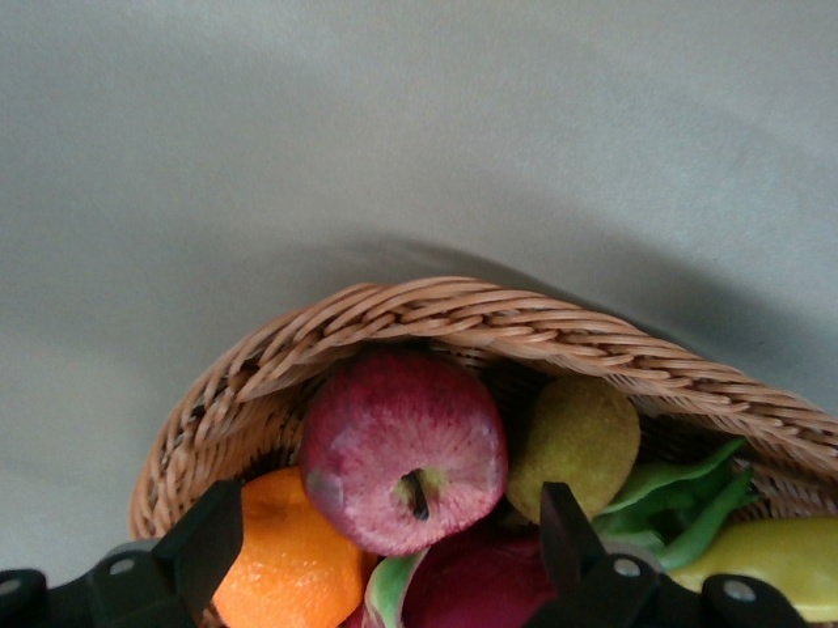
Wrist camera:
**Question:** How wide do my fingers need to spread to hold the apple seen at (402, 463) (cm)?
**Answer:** ~7.0 centimetres

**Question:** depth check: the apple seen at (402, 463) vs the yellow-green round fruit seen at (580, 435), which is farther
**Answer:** The yellow-green round fruit

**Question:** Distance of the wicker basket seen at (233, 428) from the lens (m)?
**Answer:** ~0.202 metres

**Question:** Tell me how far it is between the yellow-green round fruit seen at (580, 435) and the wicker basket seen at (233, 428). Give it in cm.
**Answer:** ~13.5 centimetres

